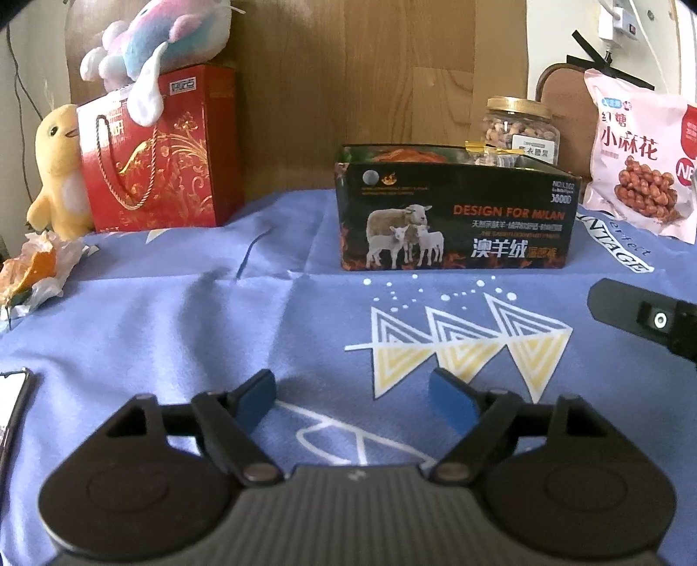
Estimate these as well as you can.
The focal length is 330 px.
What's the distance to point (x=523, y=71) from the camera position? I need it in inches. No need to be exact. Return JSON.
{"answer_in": 13}
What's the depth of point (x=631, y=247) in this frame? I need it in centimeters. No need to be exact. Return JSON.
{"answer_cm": 28}
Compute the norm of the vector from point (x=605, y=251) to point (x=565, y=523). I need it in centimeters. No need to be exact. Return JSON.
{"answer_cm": 35}
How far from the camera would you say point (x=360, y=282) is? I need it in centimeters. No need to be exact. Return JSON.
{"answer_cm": 23}
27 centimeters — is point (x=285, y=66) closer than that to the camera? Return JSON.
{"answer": false}
